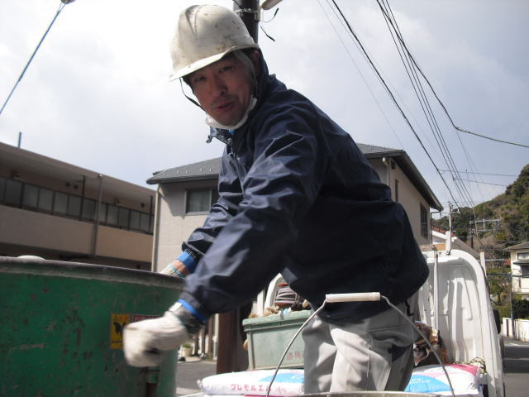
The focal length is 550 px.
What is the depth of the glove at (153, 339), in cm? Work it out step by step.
Opposite edges: (122, 347), (192, 318)
True size ≈ 15.2 cm
Size in pixels = √((192 - 122)² + (347 - 318)²) = 76 px
Depth = focal length · true size / size in pixels = 550 · 15.2 / 76 = 110.0 cm
